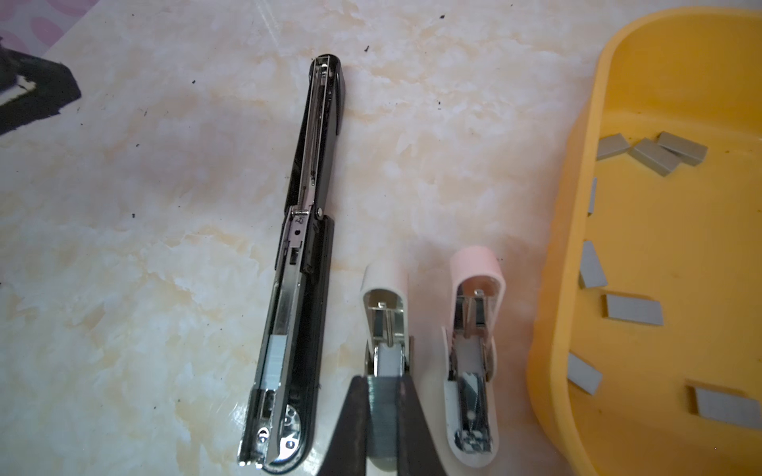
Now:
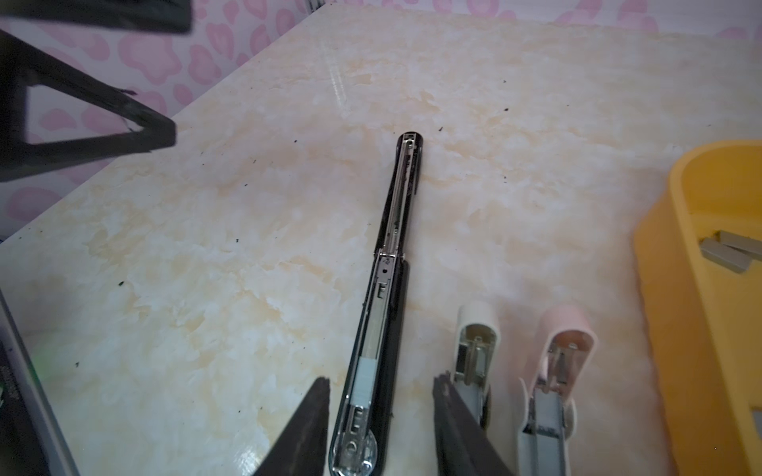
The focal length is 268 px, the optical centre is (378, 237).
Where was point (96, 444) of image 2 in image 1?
out of view
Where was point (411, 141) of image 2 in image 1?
[325, 66]
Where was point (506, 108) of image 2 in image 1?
[442, 15]
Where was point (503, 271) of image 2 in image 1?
[436, 213]
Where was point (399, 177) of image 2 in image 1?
[313, 115]
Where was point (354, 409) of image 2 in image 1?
[265, 394]
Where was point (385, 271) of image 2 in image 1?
[297, 233]
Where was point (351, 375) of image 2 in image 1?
[262, 356]
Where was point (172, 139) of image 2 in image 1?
moved
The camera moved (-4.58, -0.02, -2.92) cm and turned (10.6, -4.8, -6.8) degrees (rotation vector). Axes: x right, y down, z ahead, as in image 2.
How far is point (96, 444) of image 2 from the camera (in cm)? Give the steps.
Match in image 1: out of view, so can't triangulate
Depth by eye ≈ 20.6 cm
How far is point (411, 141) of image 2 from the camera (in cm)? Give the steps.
Match in image 1: (325, 66)
Lens distortion: small, but non-square pixels can throw off triangulation
Depth by eye ≈ 28.1 cm
